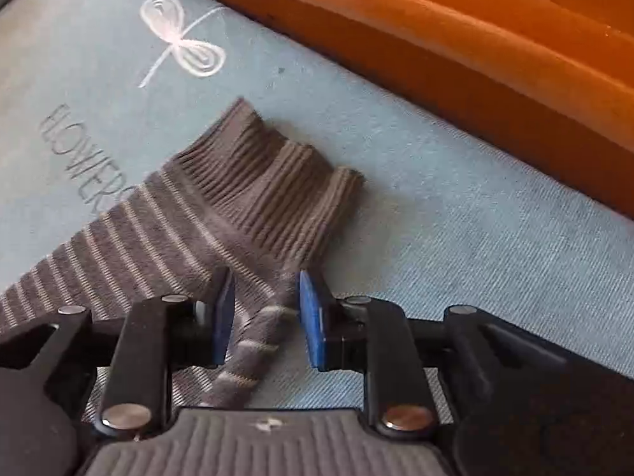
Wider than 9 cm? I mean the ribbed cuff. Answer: No
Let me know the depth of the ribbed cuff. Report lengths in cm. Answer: Maybe 20.7 cm.
